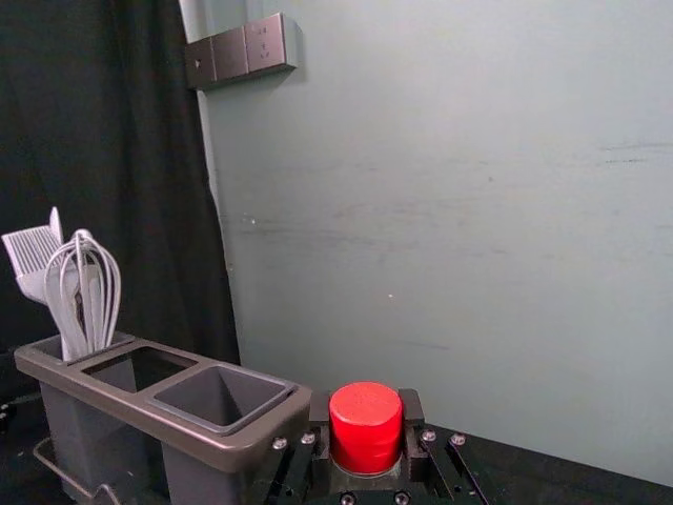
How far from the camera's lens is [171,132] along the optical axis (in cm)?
86.9

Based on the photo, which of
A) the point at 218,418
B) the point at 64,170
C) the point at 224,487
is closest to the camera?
the point at 224,487

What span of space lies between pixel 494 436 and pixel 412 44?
2.225 ft

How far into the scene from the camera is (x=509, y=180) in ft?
2.063

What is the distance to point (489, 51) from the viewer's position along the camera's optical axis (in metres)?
0.606

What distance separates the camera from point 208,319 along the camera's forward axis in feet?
3.106

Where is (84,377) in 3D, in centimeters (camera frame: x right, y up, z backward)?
(-15.1, -7.5, -24.7)

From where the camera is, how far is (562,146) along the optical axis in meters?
0.584

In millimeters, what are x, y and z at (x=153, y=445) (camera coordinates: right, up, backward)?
(-143, -150, -321)

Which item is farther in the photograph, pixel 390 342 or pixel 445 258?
pixel 390 342

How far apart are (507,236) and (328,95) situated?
0.400 m

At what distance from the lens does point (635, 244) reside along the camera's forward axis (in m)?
0.562

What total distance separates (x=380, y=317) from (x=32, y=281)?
0.598 metres

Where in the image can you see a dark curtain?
(96, 138)

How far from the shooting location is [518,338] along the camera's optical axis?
669 millimetres

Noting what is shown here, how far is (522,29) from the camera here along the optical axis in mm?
579

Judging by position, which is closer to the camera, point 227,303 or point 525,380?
point 525,380

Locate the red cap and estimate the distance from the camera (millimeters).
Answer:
(367, 426), 139 millimeters

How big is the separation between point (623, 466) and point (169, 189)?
95.4 cm
